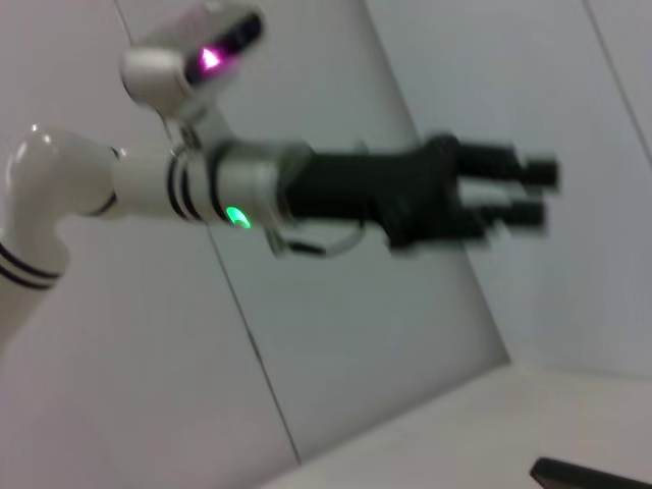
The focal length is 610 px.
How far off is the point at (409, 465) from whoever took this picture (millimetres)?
Maybe 740 millimetres.
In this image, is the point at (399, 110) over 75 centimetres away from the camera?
Yes
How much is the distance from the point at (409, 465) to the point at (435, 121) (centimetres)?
It's about 49.2 centimetres.
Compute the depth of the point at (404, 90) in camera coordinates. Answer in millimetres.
The point at (404, 90) sits about 991 millimetres away.
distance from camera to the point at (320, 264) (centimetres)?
Roughly 102.0 centimetres.
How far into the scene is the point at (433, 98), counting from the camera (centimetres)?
Its depth is about 91.7 centimetres.
